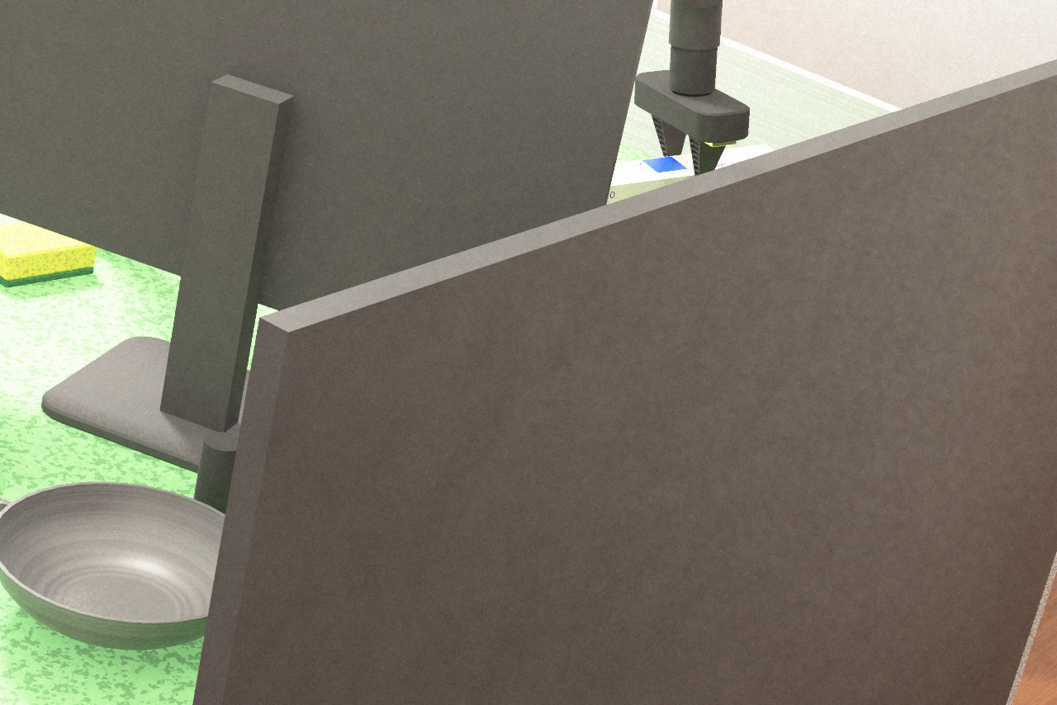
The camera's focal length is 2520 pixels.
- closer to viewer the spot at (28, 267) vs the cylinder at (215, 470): the cylinder at (215, 470)
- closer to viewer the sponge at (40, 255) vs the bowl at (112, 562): the bowl
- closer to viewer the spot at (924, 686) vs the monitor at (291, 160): the monitor at (291, 160)
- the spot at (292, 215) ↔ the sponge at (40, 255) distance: 0.34 m
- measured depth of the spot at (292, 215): 1.87 m
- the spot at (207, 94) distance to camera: 1.86 m
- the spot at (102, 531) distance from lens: 1.73 m
